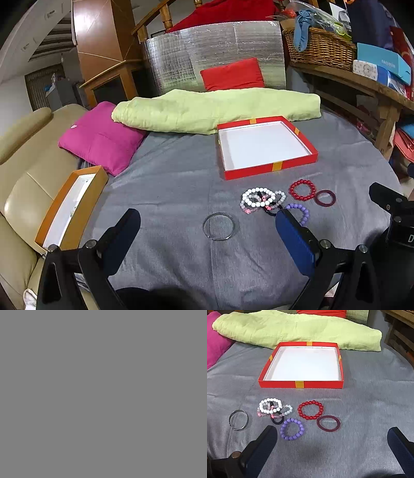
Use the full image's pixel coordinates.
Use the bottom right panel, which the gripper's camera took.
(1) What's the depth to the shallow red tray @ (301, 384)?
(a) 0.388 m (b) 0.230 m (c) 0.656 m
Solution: a
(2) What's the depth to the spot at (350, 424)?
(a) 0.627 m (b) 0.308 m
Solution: b
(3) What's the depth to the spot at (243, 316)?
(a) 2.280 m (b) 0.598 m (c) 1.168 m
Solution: b
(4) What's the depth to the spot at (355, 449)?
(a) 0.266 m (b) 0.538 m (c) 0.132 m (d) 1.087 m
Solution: a
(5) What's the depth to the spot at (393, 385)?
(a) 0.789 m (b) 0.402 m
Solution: b
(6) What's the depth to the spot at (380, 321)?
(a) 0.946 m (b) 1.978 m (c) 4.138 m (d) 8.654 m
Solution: a
